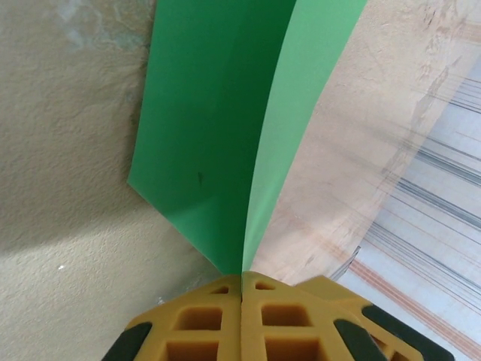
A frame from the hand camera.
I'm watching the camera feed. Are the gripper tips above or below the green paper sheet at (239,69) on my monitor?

Below

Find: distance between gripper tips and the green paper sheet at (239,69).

About 2.6 inches

